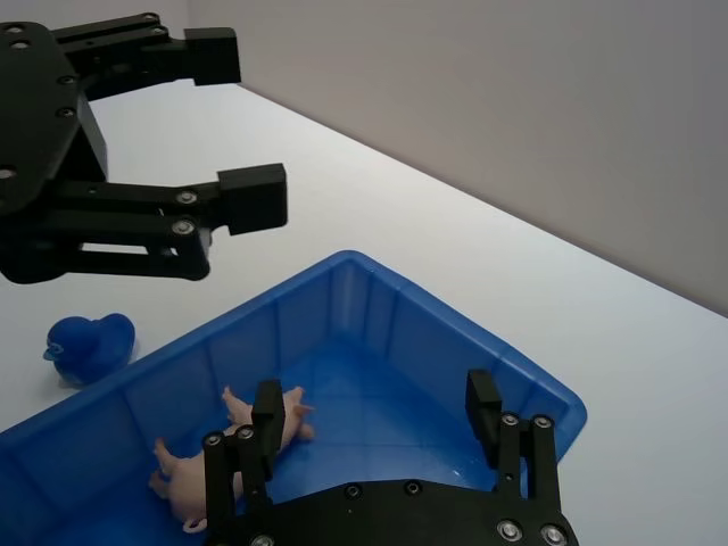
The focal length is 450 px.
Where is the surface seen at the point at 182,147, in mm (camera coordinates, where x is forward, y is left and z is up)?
(567, 228, 160)

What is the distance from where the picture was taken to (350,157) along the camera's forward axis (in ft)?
1.872

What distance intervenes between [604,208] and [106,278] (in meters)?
0.469

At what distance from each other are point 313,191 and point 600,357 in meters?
0.331

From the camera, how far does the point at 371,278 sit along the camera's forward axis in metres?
0.296

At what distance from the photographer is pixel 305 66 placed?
623 mm

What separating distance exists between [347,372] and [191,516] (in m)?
0.131

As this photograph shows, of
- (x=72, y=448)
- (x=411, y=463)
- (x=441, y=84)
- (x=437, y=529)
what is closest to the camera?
(x=437, y=529)

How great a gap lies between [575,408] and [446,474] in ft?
0.285

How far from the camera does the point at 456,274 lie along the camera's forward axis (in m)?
0.422

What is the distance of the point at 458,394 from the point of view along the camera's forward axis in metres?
0.283

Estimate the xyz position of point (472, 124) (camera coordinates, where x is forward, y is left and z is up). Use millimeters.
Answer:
(497, -123, 166)

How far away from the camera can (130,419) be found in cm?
23.0

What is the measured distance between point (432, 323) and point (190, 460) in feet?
0.501

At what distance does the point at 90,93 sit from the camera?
157mm

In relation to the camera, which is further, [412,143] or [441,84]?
[412,143]

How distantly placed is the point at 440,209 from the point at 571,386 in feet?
0.779

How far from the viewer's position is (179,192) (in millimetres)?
120

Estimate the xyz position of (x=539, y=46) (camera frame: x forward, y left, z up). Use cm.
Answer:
(41.6, -16.7, 21.3)

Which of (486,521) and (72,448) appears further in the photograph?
(72,448)

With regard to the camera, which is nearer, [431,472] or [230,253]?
[431,472]

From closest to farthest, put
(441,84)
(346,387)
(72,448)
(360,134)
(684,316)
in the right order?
1. (72,448)
2. (346,387)
3. (684,316)
4. (441,84)
5. (360,134)

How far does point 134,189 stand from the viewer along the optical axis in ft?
0.383
